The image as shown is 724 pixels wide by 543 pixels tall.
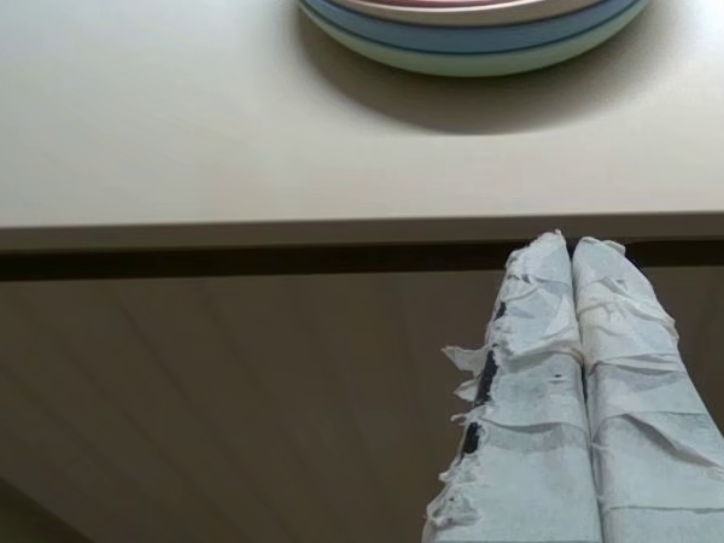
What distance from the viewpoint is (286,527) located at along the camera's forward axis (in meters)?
0.619

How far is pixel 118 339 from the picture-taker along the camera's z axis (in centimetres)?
39.7

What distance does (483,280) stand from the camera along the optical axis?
327 millimetres

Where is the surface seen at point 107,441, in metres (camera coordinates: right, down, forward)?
(-0.150, 0.103, 0.501)

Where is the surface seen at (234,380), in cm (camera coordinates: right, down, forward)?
(-6.4, 5.7, 42.2)

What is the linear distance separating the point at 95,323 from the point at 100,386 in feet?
0.213

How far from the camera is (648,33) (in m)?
0.351

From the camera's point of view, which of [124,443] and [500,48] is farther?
[124,443]

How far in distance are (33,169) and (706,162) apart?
280mm

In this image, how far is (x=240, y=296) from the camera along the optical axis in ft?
1.171

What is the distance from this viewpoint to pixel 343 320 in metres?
0.364

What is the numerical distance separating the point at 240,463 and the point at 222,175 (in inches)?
9.47

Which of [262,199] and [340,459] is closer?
[262,199]

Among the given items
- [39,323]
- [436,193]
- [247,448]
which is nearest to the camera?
[436,193]

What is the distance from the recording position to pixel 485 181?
31.2 centimetres

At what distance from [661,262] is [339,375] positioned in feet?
0.575

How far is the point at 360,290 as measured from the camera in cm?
34.4

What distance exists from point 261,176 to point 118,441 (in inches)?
9.50

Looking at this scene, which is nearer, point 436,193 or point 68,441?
point 436,193

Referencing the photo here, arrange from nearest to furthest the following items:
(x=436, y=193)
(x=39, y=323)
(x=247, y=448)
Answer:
(x=436, y=193) < (x=39, y=323) < (x=247, y=448)

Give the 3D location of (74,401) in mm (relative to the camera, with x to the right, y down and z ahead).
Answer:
(-154, 72, 460)

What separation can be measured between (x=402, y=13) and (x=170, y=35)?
138 mm

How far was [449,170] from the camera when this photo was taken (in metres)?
0.319
